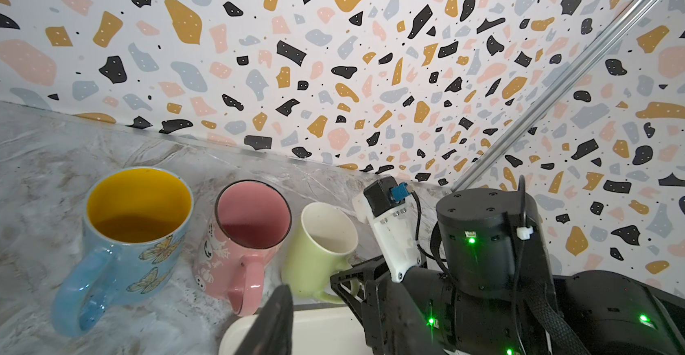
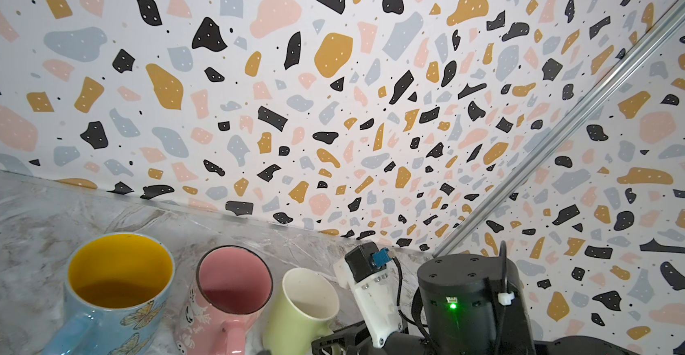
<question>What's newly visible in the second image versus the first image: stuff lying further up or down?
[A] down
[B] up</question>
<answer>[B] up</answer>
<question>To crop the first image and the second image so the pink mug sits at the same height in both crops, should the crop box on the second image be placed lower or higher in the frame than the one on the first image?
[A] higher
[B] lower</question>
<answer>[B] lower</answer>
